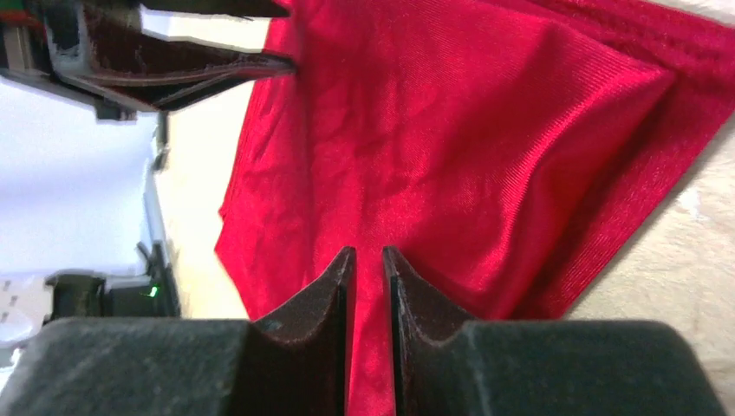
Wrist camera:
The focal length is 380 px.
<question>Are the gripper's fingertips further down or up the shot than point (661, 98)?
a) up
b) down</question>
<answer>b</answer>
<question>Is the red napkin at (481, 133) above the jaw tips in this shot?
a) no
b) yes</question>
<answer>b</answer>
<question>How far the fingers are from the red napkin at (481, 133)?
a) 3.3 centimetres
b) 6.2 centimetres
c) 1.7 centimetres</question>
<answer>b</answer>
